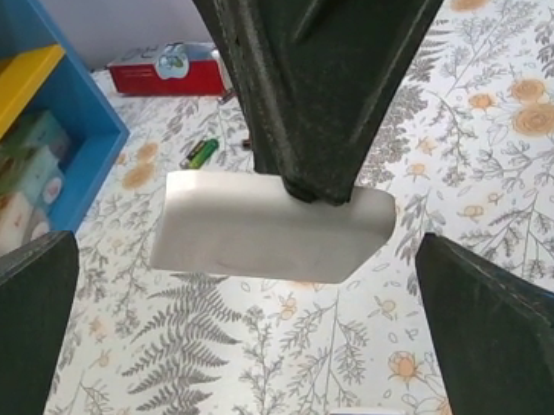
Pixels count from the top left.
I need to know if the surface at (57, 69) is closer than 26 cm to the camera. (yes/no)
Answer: No.
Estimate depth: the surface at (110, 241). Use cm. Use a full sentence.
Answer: Seen from the camera, the surface at (110, 241) lies at a depth of 59.5 cm.
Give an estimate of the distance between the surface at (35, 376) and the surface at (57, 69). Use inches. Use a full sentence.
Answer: The actual distance between the surface at (35, 376) and the surface at (57, 69) is close to 23.6 in.
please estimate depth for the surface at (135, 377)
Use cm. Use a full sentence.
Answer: The camera sees the surface at (135, 377) at a depth of 46.9 cm.
